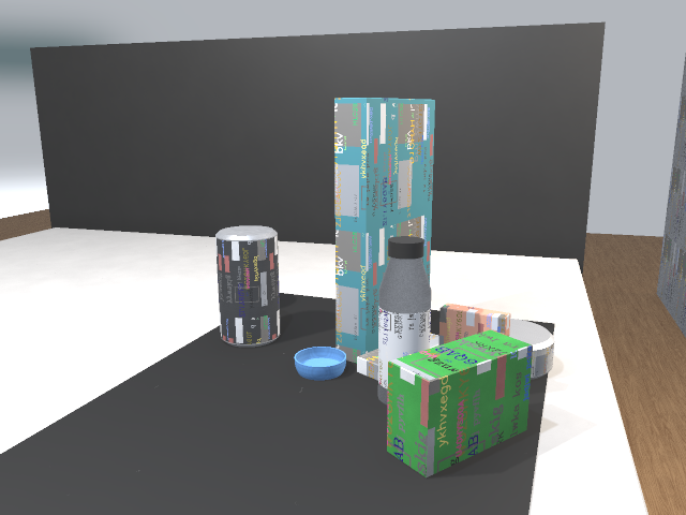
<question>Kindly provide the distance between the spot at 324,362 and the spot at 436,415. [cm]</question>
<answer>21 centimeters.</answer>
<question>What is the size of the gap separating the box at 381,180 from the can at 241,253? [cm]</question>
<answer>8 centimeters.</answer>
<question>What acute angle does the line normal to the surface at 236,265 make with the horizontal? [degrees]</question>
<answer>0°.</answer>
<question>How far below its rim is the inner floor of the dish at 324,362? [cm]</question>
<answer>1 centimeter.</answer>
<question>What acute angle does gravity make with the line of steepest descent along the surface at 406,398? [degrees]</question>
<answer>0°.</answer>
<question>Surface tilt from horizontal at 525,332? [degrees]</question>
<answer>0°.</answer>
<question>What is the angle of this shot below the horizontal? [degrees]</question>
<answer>13°.</answer>
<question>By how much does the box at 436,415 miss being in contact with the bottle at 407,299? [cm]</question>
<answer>4 centimeters.</answer>
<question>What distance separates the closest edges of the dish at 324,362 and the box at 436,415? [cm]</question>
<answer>12 centimeters.</answer>
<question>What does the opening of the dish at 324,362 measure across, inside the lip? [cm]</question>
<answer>5 centimeters.</answer>
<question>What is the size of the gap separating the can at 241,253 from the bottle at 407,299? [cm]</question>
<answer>16 centimeters.</answer>
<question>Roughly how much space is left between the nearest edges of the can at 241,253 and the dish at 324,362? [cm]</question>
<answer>6 centimeters.</answer>
